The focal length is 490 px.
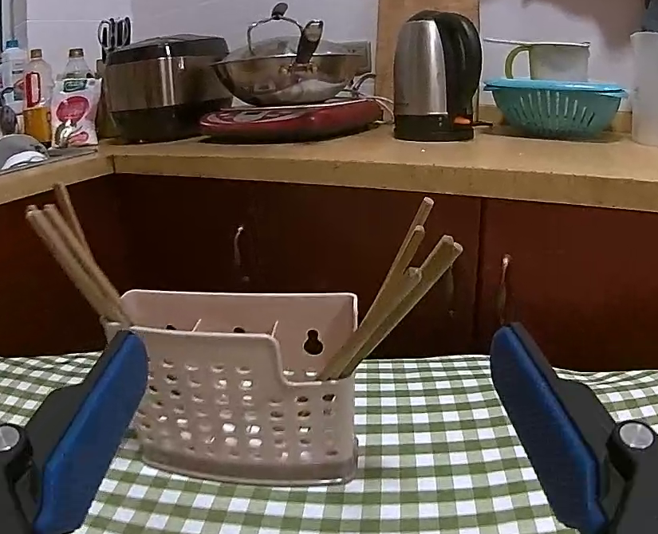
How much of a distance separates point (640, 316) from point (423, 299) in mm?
315

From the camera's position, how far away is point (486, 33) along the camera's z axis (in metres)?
1.014

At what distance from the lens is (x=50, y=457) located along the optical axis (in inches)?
2.87

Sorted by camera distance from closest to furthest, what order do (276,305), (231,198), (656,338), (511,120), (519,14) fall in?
(276,305) → (656,338) → (231,198) → (511,120) → (519,14)

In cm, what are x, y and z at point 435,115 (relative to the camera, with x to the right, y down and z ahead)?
(18.2, -25.3, 78.9)

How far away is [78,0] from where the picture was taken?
4.143 feet

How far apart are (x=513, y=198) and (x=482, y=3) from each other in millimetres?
682

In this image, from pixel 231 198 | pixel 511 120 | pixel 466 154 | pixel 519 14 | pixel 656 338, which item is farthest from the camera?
pixel 519 14

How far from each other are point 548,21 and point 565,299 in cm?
70.9

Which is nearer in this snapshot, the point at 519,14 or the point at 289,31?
the point at 289,31

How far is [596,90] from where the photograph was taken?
2.321 feet

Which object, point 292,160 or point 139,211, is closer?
point 292,160

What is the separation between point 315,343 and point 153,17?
1.497 meters

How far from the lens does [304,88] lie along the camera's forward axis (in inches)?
35.60

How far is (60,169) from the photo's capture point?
2.614 feet

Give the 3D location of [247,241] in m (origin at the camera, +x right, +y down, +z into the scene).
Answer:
(-0.136, -0.041, 0.814)

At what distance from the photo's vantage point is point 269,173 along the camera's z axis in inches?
28.88

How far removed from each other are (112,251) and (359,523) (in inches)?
31.90

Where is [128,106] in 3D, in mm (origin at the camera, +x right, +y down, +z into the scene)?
(-447, -347, 976)

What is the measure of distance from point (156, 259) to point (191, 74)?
0.418 metres

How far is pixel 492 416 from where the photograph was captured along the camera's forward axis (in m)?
0.431

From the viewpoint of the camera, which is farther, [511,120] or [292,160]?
[511,120]

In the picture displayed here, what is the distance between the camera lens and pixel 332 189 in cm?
70.4
